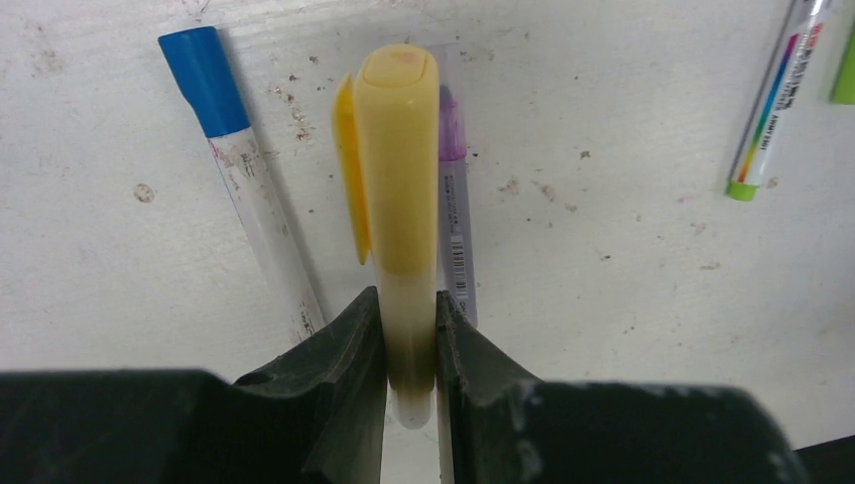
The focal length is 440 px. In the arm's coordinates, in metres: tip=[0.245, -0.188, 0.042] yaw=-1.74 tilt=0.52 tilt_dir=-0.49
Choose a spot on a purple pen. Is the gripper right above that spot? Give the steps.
Purple pen: pixel (455, 227)
Spot straight below the gripper: (410, 296)
Offset right in the picture ~ 0.022 m
Offset up in the picture ~ 0.012 m
Picture right, in the arm's axes = (cos(yaw), sin(yaw)) = (cos(-1.74), sin(-1.74)) = (-0.168, -0.986)
Picture up, in the arm's axes = (-sin(yaw), cos(yaw)) = (0.986, -0.168)
Move = offset right * picture right + offset up * picture up = 0.022 * (-0.168, -0.986) + 0.012 * (0.986, -0.168) = (0.008, -0.024) m
Target = tip + move = (0.245, -0.188) + (0.008, -0.024) = (0.253, -0.212) m
Length of the move = sqrt(0.008**2 + (-0.024)**2) = 0.025 m
Lined up (within 0.02 m)? 0.025 >= 0.02, so no
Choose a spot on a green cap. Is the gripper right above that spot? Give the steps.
Green cap: pixel (740, 191)
Spot straight below the gripper: (410, 296)
Offset right in the picture ~ 0.147 m
Offset up in the picture ~ 0.024 m
Picture right, in the arm's axes = (cos(yaw), sin(yaw)) = (cos(-1.74), sin(-1.74)) = (-0.168, -0.986)
Picture up, in the arm's axes = (-sin(yaw), cos(yaw)) = (0.986, -0.168)
Move = offset right * picture right + offset up * picture up = 0.147 * (-0.168, -0.986) + 0.024 * (0.986, -0.168) = (-0.001, -0.149) m
Target = tip + move = (0.245, -0.188) + (-0.001, -0.149) = (0.244, -0.337) m
Length of the move = sqrt((-0.001)**2 + (-0.149)**2) = 0.149 m
Lined up (within 0.02 m)? 0.149 >= 0.02, so no
